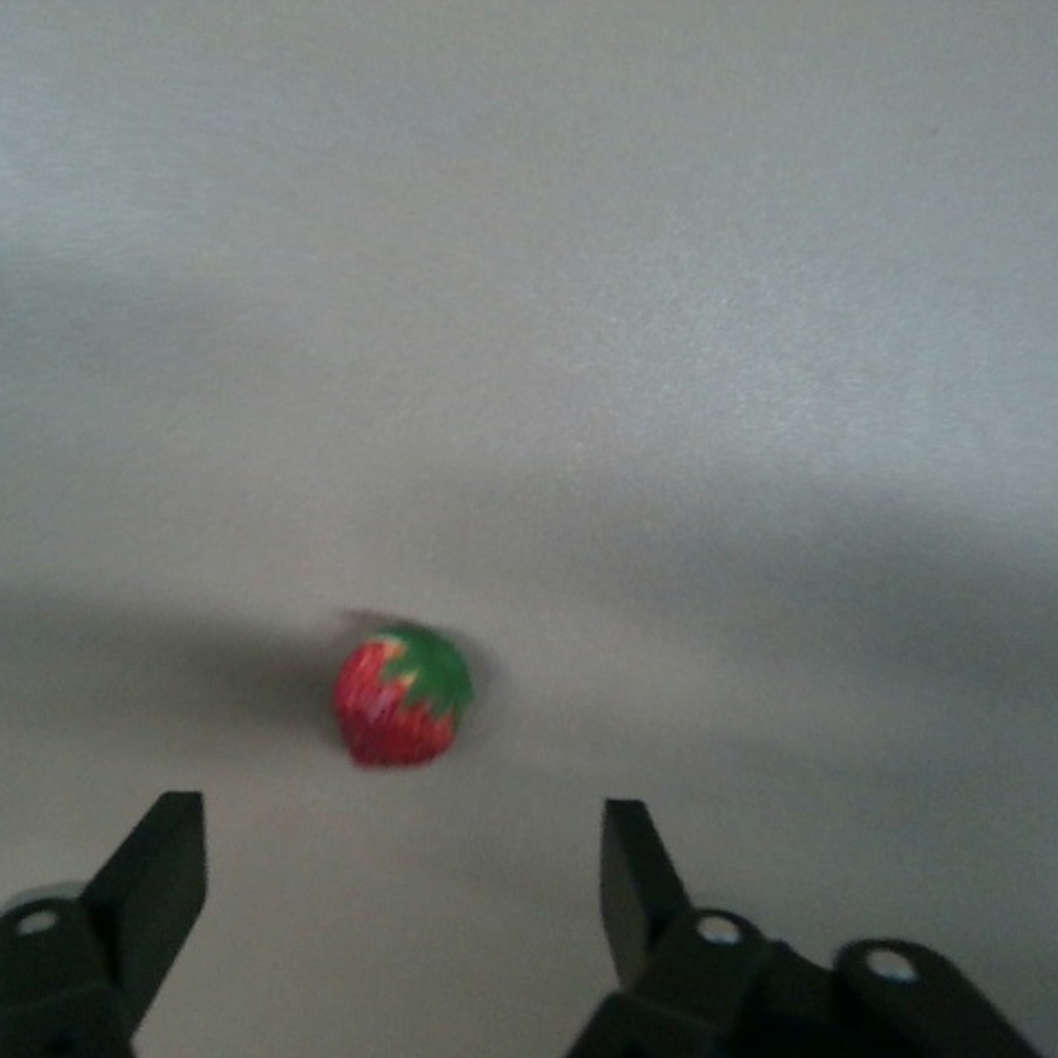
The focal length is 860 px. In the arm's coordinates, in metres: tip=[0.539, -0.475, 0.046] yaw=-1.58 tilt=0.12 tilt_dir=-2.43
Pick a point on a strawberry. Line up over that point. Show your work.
Strawberry: pixel (402, 693)
Where the gripper would land: (400, 782)
Error right in the image ≈ 0.001 m
Error up in the image ≈ 0.024 m
Image right, in the arm's axes = (cos(yaw), sin(yaw)) = (cos(-1.58), sin(-1.58)) = (-0.009, -1.000)
Image up, in the arm's axes = (-sin(yaw), cos(yaw)) = (1.000, -0.009)
Move = error right × image right + error up × image up = 0.001 × (-0.009, -1.000) + 0.024 × (1.000, -0.009) = (0.024, -0.001) m
Goal = tip + move = (0.539, -0.475) + (0.024, -0.001) = (0.563, -0.476) m
Length of the move = √(0.024² + (-0.001)²) = 0.024 m
Already lined up (within 0.02 m)? 0.024 ≥ 0.02, so no
